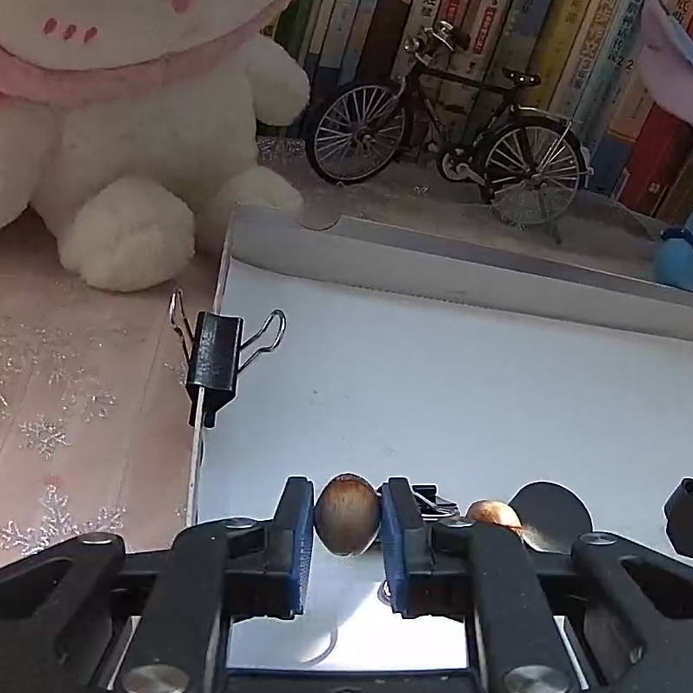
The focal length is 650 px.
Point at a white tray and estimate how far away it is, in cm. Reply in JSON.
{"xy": [529, 398], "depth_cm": 27.7}
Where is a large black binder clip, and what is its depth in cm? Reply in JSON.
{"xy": [216, 355], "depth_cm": 20.2}
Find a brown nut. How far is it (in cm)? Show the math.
Pixel: (346, 516)
Opposite edges: (347, 473), (347, 556)
Size in the image = 556 − 473 = 83 px
True size ≈ 2.0 cm
Distance = focal length × true size ÷ size in the image = 650 × 2.0 ÷ 83 = 15.7 cm
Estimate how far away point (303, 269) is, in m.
0.294
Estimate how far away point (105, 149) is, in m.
0.239
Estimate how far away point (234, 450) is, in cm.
21.5
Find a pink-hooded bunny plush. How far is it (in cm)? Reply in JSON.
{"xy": [111, 24], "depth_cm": 17.8}
